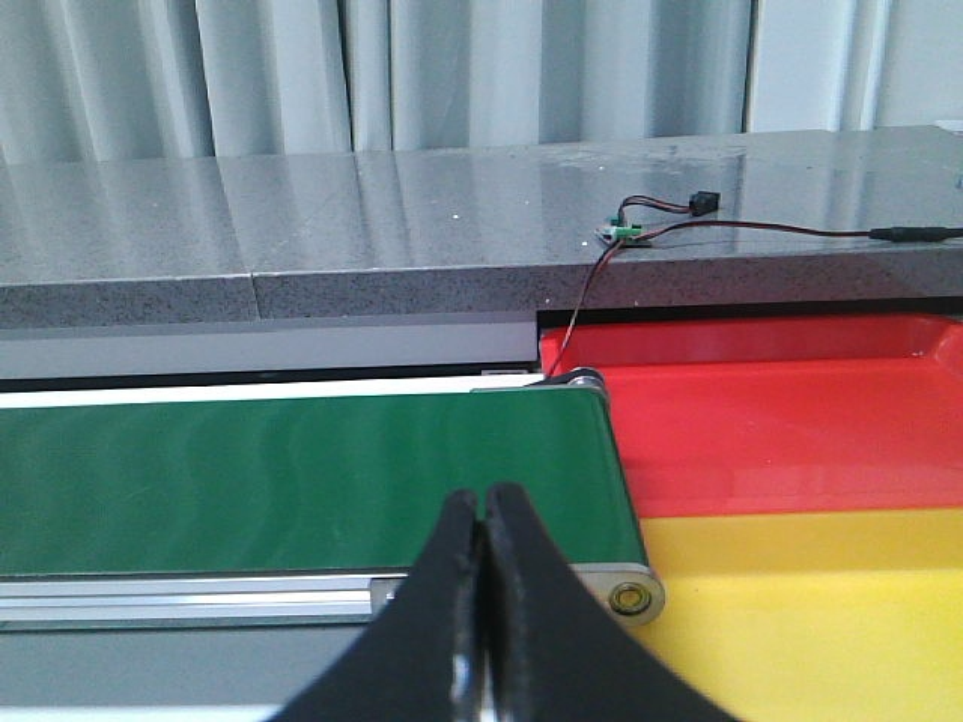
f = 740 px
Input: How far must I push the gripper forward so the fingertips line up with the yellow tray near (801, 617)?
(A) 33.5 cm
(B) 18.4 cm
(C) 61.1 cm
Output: (B) 18.4 cm
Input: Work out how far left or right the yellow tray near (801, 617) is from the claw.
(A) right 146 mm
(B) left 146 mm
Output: (A) right 146 mm
